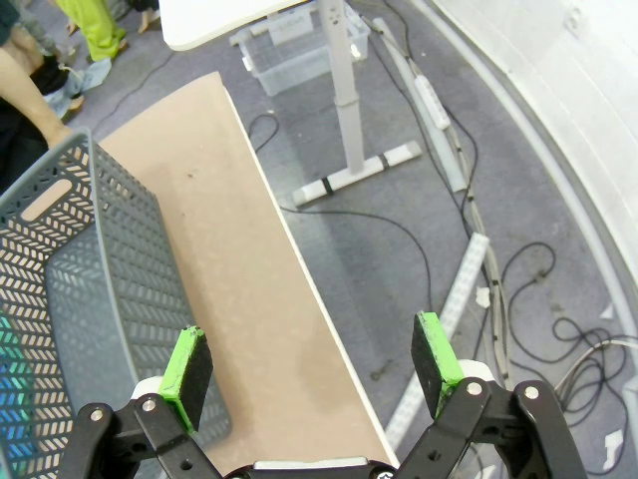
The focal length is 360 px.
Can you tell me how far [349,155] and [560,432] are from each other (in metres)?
1.15

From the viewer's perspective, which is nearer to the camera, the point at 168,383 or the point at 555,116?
the point at 168,383

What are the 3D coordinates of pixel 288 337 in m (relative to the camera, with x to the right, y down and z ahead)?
(-0.026, 0.077, 0.311)

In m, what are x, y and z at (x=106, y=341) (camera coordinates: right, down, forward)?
(-0.232, 0.100, 0.342)

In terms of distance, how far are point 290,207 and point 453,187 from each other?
60.1cm

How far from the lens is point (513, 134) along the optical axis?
4.132ft

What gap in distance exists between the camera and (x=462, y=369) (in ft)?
0.33

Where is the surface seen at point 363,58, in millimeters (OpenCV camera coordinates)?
(198, -849, 1457)

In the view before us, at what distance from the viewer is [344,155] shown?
1366mm

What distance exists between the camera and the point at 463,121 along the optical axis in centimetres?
131.3

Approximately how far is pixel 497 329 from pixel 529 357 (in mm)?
157

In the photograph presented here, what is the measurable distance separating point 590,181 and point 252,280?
4.206 ft

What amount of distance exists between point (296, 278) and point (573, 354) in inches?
46.76

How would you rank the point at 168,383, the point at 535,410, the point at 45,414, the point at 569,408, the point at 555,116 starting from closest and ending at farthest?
the point at 535,410 < the point at 168,383 < the point at 45,414 < the point at 569,408 < the point at 555,116

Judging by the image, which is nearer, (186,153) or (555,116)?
(186,153)

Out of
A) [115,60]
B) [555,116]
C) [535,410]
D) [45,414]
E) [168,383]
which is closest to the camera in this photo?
[535,410]

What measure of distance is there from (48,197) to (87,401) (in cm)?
29.3

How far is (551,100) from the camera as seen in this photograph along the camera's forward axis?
106.5 centimetres

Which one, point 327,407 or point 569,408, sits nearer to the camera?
point 327,407

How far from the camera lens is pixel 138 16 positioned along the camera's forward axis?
6.321 feet

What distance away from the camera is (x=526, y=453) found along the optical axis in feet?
0.25

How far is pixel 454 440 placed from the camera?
0.07 meters

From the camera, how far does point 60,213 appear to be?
33.6 centimetres
